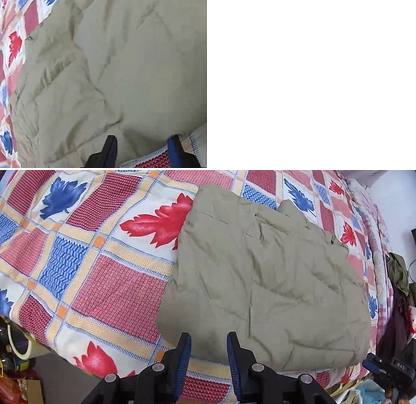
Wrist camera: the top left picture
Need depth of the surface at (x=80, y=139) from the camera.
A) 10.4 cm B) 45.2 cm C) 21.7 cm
C
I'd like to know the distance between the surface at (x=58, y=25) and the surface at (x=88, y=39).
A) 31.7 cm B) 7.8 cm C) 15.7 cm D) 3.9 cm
B
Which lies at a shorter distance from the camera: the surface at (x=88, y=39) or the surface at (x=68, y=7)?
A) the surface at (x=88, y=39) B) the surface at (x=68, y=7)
A
